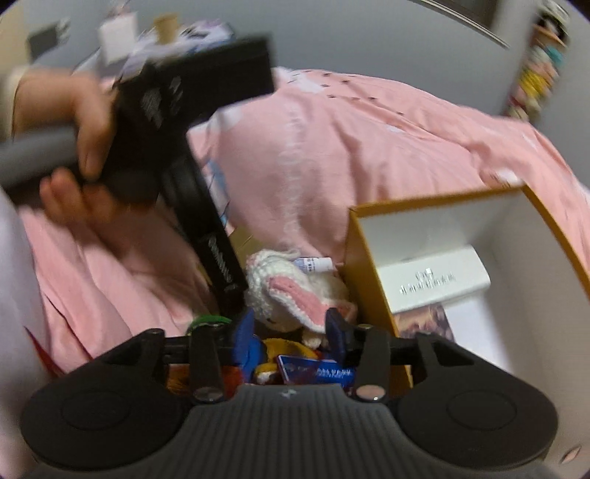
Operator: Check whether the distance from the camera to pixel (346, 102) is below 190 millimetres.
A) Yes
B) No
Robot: B)
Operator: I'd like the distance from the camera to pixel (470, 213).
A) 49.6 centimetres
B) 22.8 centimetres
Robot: B)
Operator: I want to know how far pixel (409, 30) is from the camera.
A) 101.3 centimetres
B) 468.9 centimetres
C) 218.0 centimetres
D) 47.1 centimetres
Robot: A)
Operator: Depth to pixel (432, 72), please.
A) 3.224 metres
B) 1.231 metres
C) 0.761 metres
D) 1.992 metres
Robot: B)
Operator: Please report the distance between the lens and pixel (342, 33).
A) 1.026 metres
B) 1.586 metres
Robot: A)
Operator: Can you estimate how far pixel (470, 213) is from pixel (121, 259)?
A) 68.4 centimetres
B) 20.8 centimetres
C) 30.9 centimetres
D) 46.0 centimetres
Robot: C)
